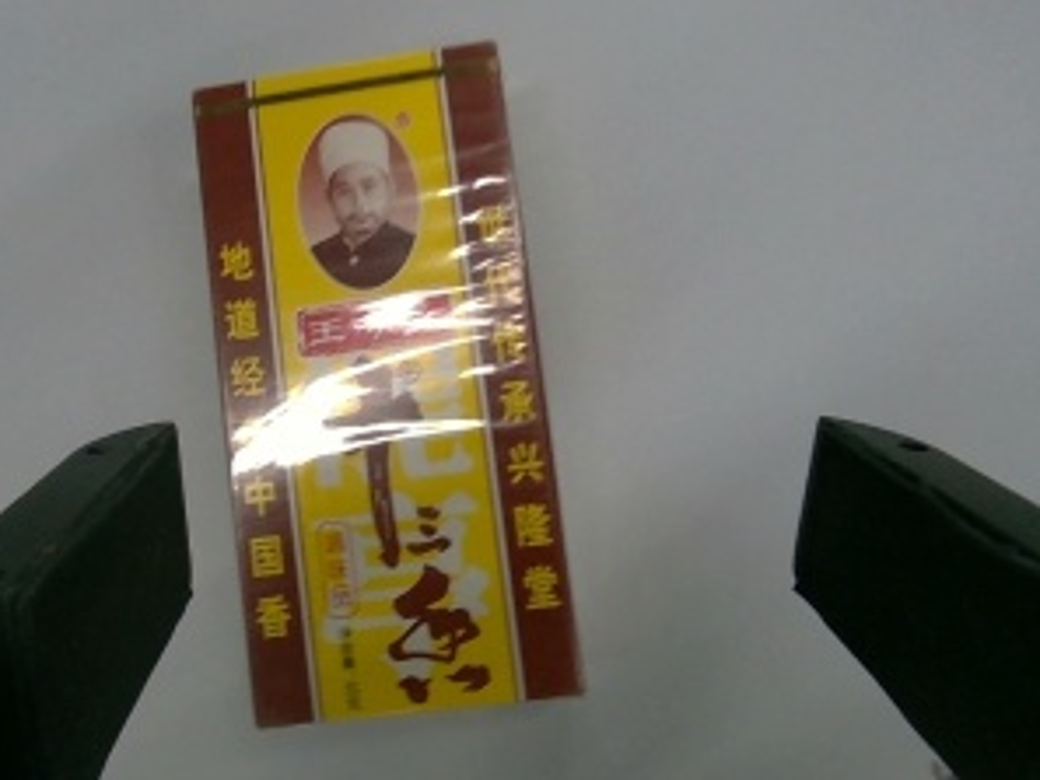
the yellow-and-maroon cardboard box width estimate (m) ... 0.056
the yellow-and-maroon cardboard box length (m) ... 0.117
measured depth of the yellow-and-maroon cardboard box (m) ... 0.136
